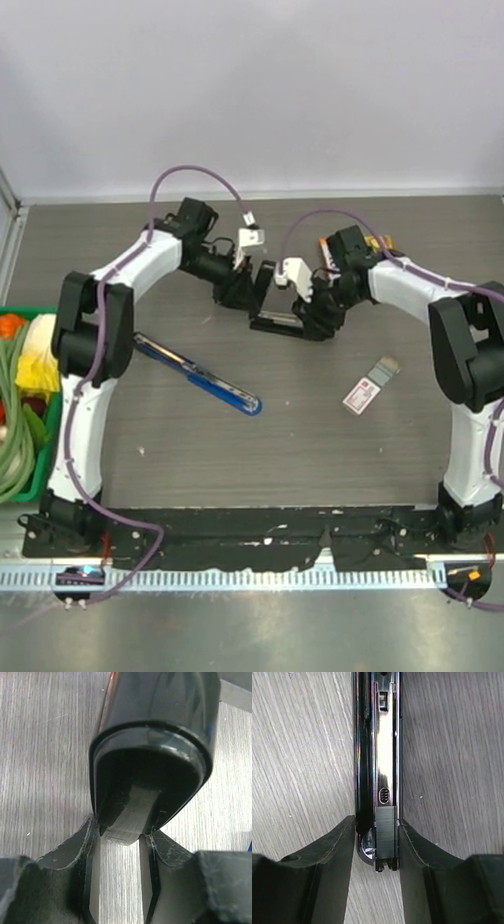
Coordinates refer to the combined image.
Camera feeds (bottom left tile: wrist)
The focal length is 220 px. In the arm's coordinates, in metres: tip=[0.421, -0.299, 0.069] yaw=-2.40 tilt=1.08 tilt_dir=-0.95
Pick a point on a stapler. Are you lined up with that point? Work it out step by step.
Stapler: pixel (152, 726)
Going straight down, the gripper lands at: (119, 819)
Gap right in the image: about -0.013 m, after correcting for the viewing angle (in raw pixels, the point is right of the landing spot)
Gap up in the image: about 0.017 m
Image right, in the arm's axes = (cos(yaw), sin(yaw)) = (cos(-2.40), sin(-2.40)) = (-0.737, -0.675)
Image up, in the arm's axes = (-sin(yaw), cos(yaw)) = (0.675, -0.737)
Move = gap right * image right + gap up * image up = -0.013 * (-0.737, -0.675) + 0.017 * (0.675, -0.737) = (0.021, -0.004) m
Target = tip + move = (0.421, -0.299) + (0.021, -0.004) = (0.442, -0.303) m
Length of the move = sqrt(0.021^2 + (-0.004)^2) = 0.021 m
Lined up (within 0.02 m)? 0.021 >= 0.02, so no
